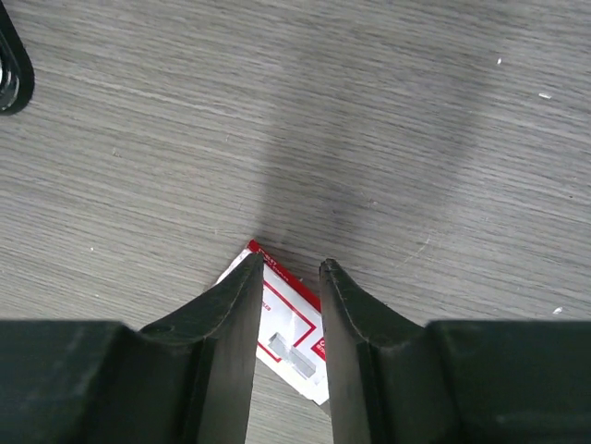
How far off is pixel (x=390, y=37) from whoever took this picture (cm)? approximately 13.8cm
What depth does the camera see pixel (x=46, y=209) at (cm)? approximately 17.9cm
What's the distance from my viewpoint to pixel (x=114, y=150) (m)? approximately 0.166m
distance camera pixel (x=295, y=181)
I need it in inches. approximately 6.2in
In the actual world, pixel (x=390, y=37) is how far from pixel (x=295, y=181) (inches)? approximately 2.7in
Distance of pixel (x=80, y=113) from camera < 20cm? yes
